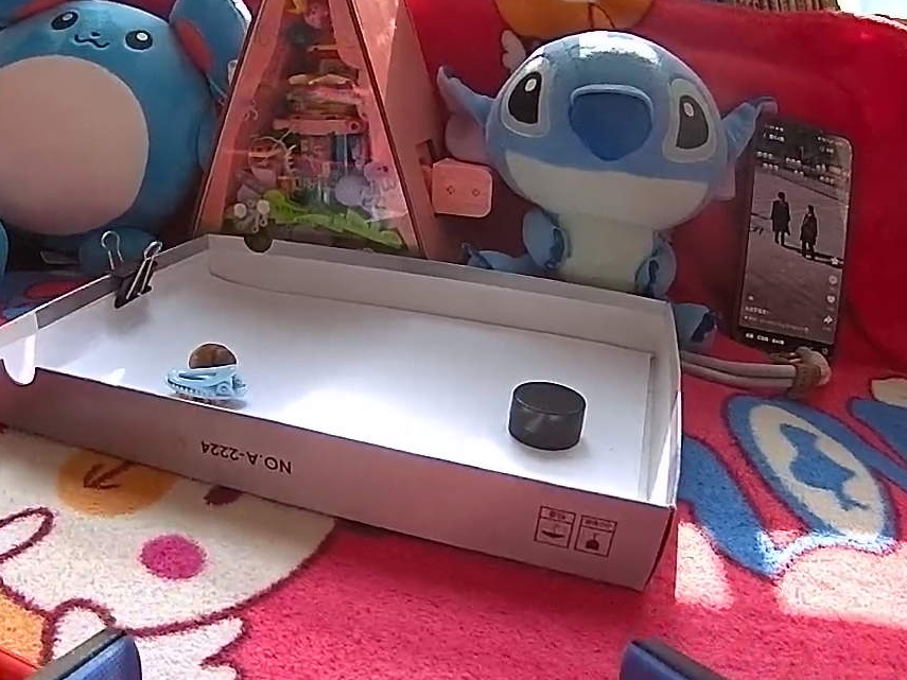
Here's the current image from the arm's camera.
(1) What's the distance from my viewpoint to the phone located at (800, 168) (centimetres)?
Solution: 45.9
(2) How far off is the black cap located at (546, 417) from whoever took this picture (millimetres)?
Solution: 332
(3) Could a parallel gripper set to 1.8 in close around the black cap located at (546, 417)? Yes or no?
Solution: yes
